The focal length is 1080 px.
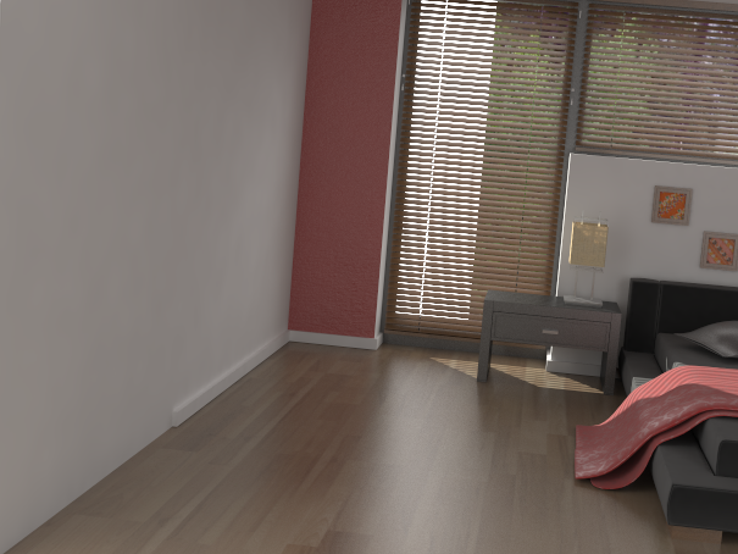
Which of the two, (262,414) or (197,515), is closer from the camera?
(197,515)

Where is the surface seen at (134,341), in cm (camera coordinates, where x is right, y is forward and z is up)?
(-81, 388, -22)

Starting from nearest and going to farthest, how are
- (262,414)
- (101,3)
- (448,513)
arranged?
(101,3)
(448,513)
(262,414)

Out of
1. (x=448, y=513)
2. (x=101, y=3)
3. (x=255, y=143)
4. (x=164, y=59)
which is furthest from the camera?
(x=255, y=143)

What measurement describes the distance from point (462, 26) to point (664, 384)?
100 inches

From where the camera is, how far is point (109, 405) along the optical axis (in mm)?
3718

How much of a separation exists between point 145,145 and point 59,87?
0.70 metres

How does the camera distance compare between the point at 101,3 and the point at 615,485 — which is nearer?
the point at 101,3

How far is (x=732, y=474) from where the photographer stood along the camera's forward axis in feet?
11.7

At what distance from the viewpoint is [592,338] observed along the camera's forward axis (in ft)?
17.8

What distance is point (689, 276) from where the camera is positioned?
574cm

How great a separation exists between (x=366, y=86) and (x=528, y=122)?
95 cm

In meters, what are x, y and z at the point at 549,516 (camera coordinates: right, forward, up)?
(0.61, 3.62, -0.80)

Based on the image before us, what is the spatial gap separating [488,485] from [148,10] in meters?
2.03

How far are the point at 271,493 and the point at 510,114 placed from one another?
3088mm

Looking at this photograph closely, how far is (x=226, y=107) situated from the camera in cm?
464

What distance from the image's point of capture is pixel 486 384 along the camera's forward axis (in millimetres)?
5484

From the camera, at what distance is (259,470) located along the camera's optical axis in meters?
3.92

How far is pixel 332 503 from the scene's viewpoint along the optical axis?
11.9 ft

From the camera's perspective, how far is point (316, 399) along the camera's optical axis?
195 inches

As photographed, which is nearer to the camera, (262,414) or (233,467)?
(233,467)

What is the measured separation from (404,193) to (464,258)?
508 mm

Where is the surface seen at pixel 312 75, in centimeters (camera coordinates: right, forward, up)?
(-31, 604, 113)
